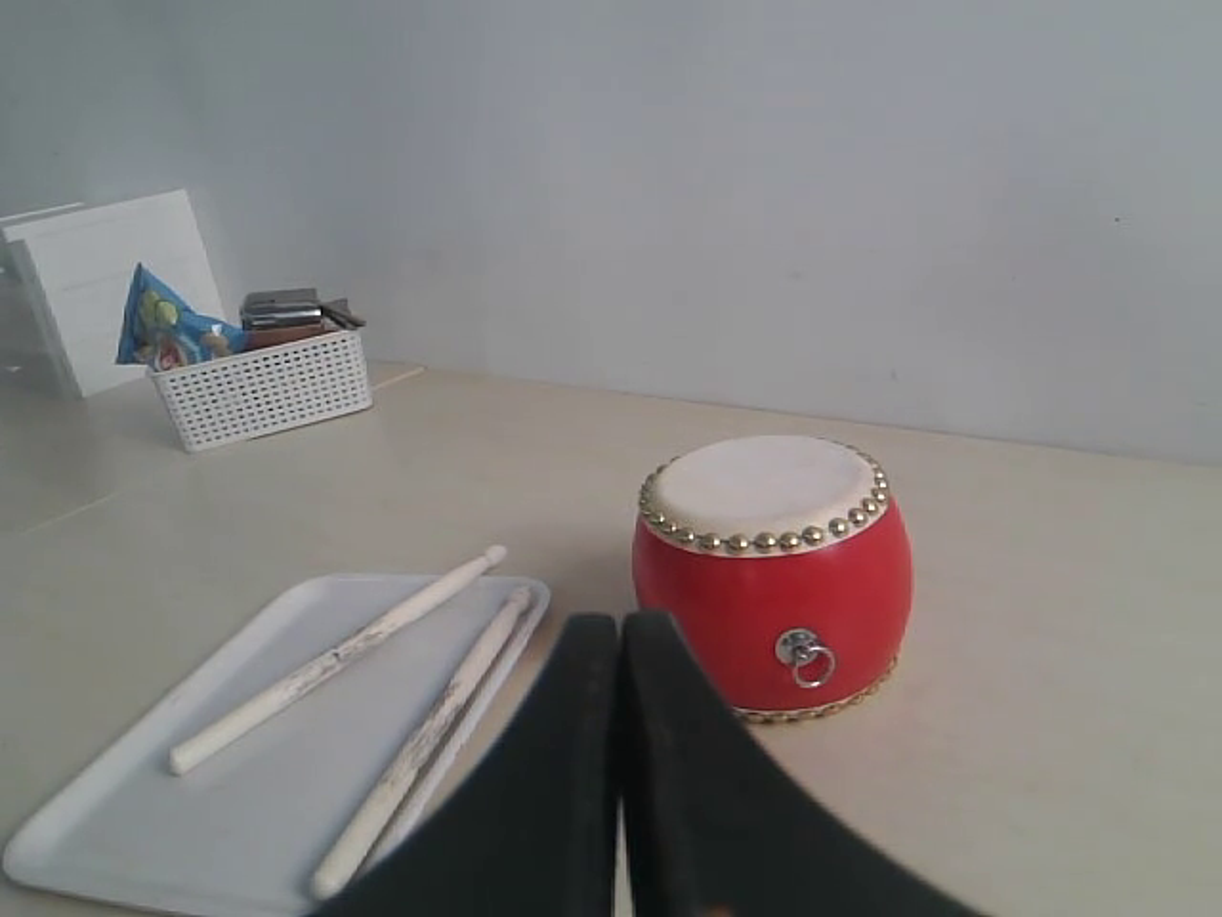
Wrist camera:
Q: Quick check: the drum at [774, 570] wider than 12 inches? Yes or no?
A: No
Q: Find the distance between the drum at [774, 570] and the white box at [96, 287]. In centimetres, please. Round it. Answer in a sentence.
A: The segment joining the drum at [774, 570] and the white box at [96, 287] has a length of 123 centimetres.
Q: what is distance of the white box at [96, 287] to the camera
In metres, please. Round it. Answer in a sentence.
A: The distance from the camera to the white box at [96, 287] is 1.32 metres.
